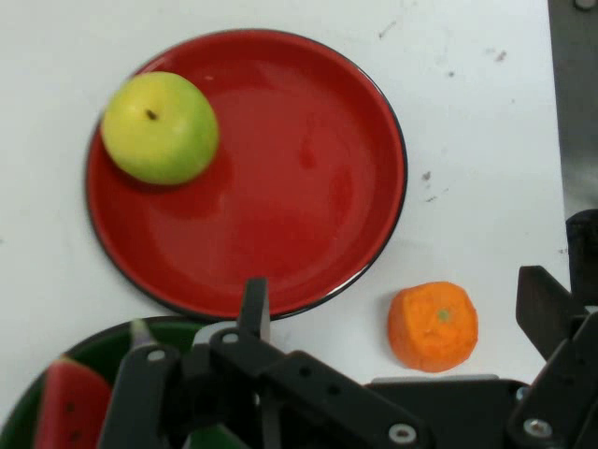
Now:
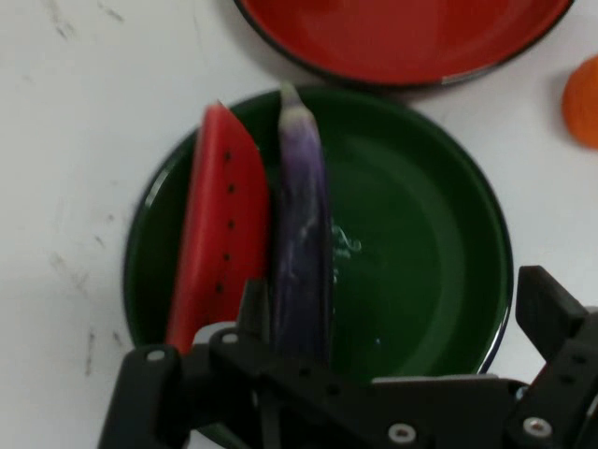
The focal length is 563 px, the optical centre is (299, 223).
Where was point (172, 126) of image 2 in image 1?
[38, 349]
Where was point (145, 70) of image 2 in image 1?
[17, 294]
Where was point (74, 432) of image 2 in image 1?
out of view
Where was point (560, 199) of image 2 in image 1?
hidden
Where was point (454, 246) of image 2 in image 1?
out of view
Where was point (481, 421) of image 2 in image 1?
on the gripper
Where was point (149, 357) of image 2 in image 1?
on the gripper
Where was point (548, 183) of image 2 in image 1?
hidden
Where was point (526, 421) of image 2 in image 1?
on the gripper
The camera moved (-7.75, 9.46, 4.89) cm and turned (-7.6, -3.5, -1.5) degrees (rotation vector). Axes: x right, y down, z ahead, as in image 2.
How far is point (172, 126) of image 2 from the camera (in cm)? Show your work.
Same point in image 1: (38, 349)
Lens distortion: small
With the camera's turn undone = (38, 349) rotated by (7.6, 3.5, 1.5) degrees = (81, 264)
Disparity in y = 264 - 126 = 138 px
Pixels from centre = 264 - 223 = 41 px
Depth = (focal length × move down - pixels from centre × move ahead) / disparity = (563 × 9.46 - 41 × 4.89) / 138 = (5325.98 - 200.49) / 138 = 5125.49 / 138 = 37.1 cm
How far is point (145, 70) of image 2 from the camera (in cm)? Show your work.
Same point in image 1: (17, 294)
Lens distortion: small
With the camera's turn undone = (17, 294) rotated by (7.6, 3.5, 1.5) degrees = (60, 211)
Disparity in y = 211 - 70 = 141 px
Pixels from centre = 211 - 223 = -12 px
Depth = (focal length × move down - pixels from centre × move ahead) / disparity = (563 × 9.46 - (-12) × 4.89) / 141 = (5325.98 - (-58.68)) / 141 = 5384.66 / 141 = 38.2 cm
